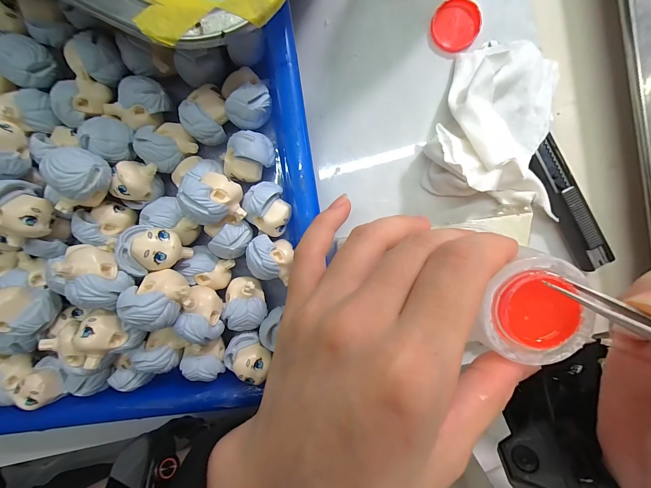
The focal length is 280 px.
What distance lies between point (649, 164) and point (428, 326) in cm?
16.4

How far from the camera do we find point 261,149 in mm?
139

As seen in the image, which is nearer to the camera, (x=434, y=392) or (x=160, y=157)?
(x=434, y=392)

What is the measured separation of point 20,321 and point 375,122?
204 millimetres

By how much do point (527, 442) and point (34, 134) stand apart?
306 millimetres

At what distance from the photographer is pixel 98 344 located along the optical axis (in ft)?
0.41

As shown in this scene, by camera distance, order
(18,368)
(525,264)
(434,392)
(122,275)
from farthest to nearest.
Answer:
(18,368), (122,275), (525,264), (434,392)

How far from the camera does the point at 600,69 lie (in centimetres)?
15.5

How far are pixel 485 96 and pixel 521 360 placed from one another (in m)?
0.12

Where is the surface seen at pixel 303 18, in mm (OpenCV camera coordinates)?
(-12, -126, 159)

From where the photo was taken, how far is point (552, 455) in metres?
0.15

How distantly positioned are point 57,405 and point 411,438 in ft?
0.63

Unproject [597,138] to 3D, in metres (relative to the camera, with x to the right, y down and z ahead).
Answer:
(0.152, -0.059, 0.159)

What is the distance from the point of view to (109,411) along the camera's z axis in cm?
15.3

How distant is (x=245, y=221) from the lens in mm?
148

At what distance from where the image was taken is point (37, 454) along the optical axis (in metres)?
0.18

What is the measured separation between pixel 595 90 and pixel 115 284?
262mm

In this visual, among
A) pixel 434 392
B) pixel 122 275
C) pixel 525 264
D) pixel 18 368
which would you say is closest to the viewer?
pixel 434 392

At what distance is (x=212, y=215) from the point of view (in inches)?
5.05

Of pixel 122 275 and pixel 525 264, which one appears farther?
pixel 122 275

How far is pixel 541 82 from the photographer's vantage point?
0.496 feet

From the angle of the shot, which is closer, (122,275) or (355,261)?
(355,261)

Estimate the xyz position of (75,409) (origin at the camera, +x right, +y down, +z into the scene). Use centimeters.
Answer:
(-13.7, 9.1, 15.6)
